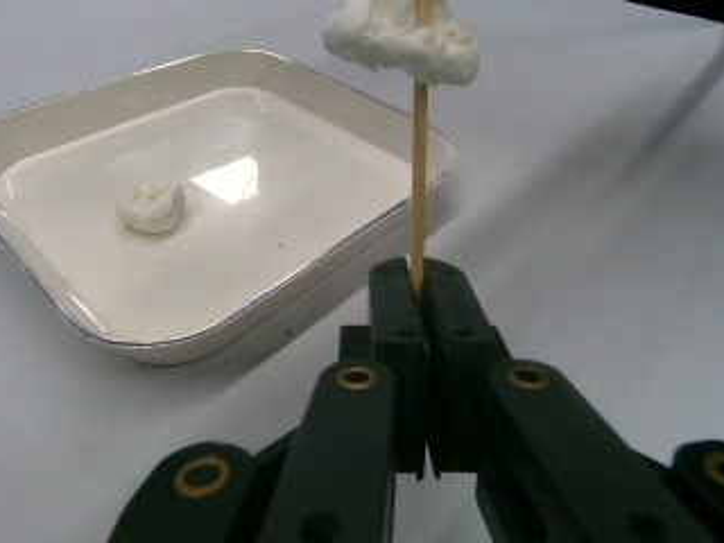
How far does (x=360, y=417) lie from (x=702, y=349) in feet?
0.460

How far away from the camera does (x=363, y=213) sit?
18.9cm

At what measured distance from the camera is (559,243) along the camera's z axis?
18.5 centimetres

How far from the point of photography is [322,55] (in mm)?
301

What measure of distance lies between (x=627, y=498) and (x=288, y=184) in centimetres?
17.1

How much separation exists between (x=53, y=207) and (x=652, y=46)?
37.5 centimetres

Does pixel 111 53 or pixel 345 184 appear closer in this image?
pixel 345 184

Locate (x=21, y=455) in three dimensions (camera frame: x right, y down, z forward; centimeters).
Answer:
(-8.4, 4.5, 11.9)

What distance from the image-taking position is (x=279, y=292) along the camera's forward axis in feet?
0.461

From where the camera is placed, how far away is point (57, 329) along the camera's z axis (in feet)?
0.480

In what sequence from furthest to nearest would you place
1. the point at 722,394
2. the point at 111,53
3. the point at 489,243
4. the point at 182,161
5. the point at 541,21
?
the point at 541,21, the point at 111,53, the point at 182,161, the point at 489,243, the point at 722,394

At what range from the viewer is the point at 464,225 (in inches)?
7.50

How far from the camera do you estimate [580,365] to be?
0.146 m

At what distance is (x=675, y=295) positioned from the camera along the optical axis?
16.8 centimetres

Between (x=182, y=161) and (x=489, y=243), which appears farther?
(x=182, y=161)

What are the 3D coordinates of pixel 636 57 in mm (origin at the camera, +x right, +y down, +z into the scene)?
(180, -140, 320)

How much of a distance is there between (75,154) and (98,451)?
5.51 inches
